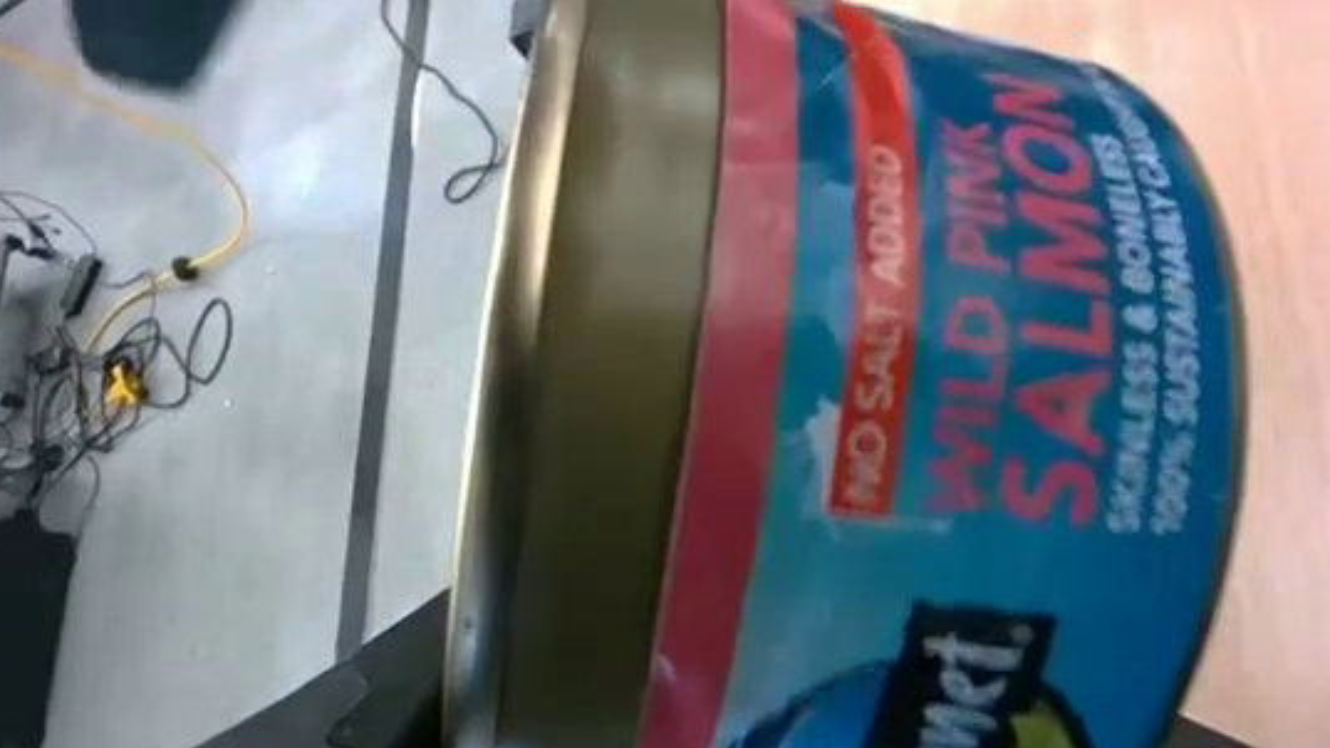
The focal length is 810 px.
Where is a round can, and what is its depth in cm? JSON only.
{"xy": [853, 476], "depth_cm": 5.7}
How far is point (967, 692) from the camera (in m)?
0.060
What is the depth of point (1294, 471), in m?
0.250
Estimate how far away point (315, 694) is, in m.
0.067
